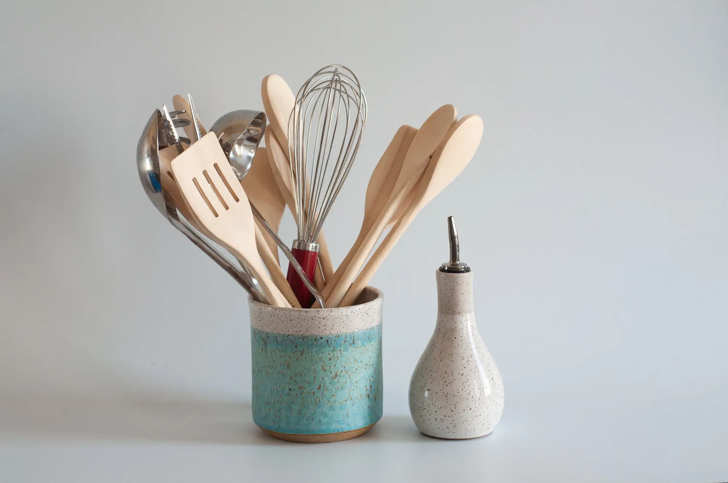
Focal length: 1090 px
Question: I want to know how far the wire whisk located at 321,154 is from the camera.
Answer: 111.6 centimetres.

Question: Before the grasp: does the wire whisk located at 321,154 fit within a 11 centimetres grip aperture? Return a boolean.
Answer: True

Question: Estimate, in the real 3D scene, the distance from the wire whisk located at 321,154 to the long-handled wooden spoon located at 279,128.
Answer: 12.6 centimetres.

